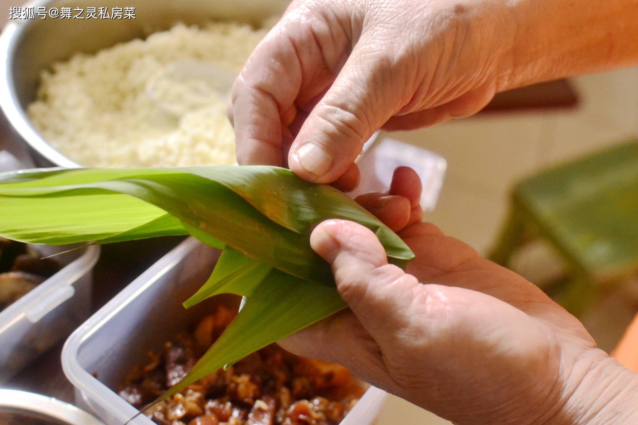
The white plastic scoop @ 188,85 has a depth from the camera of 66.7 cm.
